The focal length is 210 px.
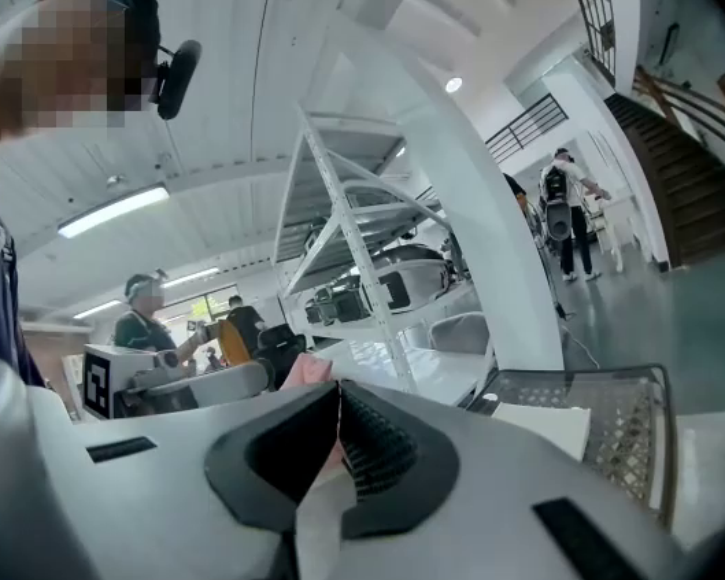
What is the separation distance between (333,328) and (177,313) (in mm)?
4569

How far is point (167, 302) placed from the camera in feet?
11.025

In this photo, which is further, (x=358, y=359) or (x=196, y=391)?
(x=358, y=359)

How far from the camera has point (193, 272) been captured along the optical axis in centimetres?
296.4

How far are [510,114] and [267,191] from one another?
5930 millimetres

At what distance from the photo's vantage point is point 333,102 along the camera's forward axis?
1.202 meters

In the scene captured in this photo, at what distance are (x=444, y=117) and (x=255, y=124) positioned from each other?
1.599m

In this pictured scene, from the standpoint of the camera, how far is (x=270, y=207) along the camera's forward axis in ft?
8.876

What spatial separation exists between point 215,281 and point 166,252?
1.569m

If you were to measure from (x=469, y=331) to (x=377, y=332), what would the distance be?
678 millimetres

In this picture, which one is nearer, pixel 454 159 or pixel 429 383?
pixel 454 159

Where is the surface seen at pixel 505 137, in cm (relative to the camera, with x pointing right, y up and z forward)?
(382.1, 384.1, 406.5)

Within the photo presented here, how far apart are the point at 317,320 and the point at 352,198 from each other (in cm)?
129.3

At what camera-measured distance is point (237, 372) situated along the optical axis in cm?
13.8

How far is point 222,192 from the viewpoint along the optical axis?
192.9 cm

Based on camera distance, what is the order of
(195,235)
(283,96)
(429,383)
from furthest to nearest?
(195,235) → (283,96) → (429,383)

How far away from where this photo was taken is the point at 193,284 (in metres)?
3.672

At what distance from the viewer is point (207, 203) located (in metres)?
1.951

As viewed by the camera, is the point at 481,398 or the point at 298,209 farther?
the point at 298,209

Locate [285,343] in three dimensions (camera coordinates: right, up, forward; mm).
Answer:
(-642, -461, 1664)

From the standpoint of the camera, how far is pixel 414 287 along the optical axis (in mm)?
773

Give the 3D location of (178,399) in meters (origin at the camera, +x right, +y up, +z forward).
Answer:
(-0.132, -0.084, 0.110)

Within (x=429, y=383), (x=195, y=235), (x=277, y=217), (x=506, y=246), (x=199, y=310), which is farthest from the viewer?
(x=199, y=310)
